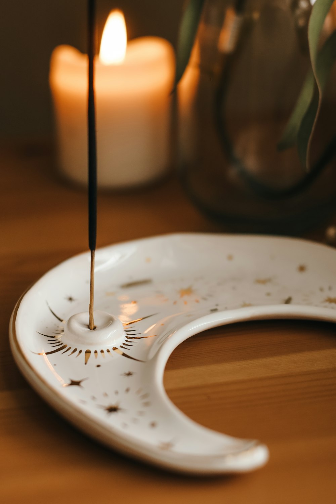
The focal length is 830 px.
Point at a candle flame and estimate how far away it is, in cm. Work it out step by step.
Position in the image: (114, 39)
Endpoints: (110, 64), (117, 9)
Span in pixels = √((117 − 110)² + (64 − 9)²) = 55 px
Real span ≈ 3.0 cm
Depth = focal length × real span / span in pixels = 830 × 3.0 / 55 = 45.3 cm
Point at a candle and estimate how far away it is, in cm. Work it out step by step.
Position in the image: (116, 108)
Endpoints: (113, 186), (119, 11)
Span in pixels = √((119 − 113)² + (186 − 11)²) = 175 px
Real span ≈ 9.8 cm
Depth = focal length × real span / span in pixels = 830 × 9.8 / 175 = 46.5 cm
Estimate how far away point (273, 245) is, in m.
0.390
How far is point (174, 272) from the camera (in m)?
0.383
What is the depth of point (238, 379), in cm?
32.5
